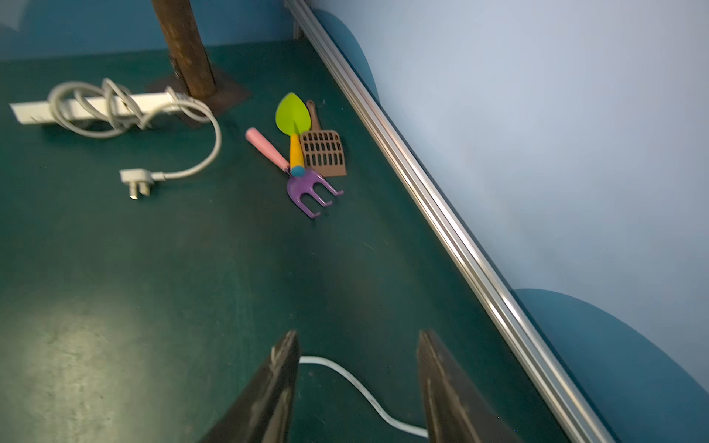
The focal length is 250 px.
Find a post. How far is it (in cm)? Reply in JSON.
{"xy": [198, 89], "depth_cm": 48.9}
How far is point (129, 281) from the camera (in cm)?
33.5
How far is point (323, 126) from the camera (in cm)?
55.1
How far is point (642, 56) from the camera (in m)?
0.215
